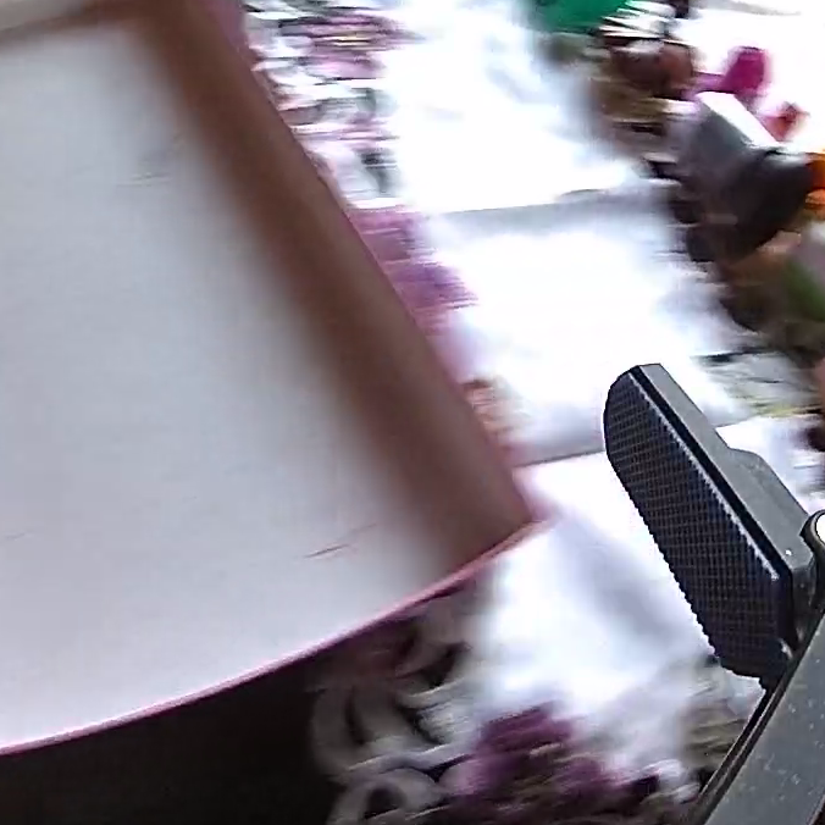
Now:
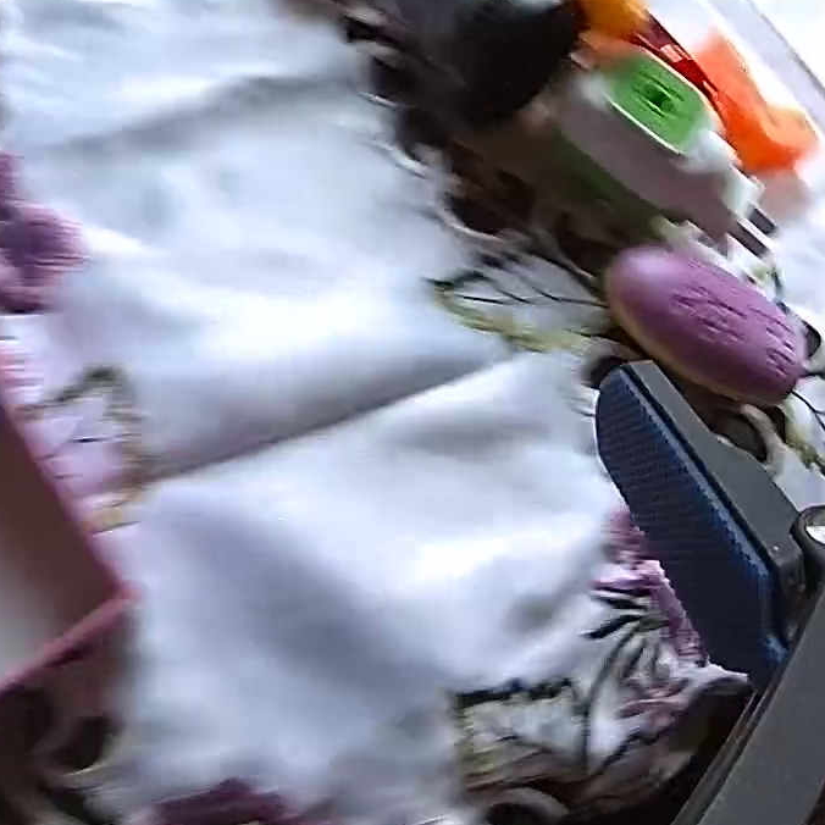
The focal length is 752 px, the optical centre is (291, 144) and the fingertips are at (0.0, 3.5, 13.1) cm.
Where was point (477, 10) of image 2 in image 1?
[747, 164]
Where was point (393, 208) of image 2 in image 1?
[678, 300]
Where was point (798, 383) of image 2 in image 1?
out of view
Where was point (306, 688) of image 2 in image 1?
[610, 634]
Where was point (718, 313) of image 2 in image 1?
out of view
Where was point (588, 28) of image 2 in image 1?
[821, 188]
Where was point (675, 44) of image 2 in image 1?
out of view
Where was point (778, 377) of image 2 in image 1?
out of view
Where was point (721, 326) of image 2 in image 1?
out of view
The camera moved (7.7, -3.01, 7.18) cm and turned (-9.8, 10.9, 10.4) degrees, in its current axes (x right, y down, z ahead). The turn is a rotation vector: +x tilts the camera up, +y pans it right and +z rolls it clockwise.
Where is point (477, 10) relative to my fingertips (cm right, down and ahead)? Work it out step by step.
Match in image 1: (747, 164)
Lens distortion: too large to triangulate
Depth by eye ≈ 24.1 cm
Right of the camera ≈ 6.2 cm
Down from the camera ≈ -4.4 cm
Offset = (right, down, depth) − fingertips = (6.2, -4.4, 24.1) − (0.0, 3.5, 13.1) = (6.2, -7.9, 11.0) cm
Between the fingers? no
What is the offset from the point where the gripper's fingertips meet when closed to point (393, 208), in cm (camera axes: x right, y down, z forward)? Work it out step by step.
Match in image 1: (678, 300)
Lens distortion: too large to triangulate
Depth by eye ≈ 23.6 cm
Right of the camera = (x − centre x) × depth / focal length = (393 − 291) × 23.6 / 752 = 3.2 cm
Down from the camera = (y − centre y) × depth / focal length = (208 − 144) × 23.6 / 752 = 2.0 cm
Offset = (right, down, depth) − fingertips = (3.2, 2.0, 23.6) − (0.0, 3.5, 13.1) = (3.2, -1.5, 10.5) cm
Between the fingers? no
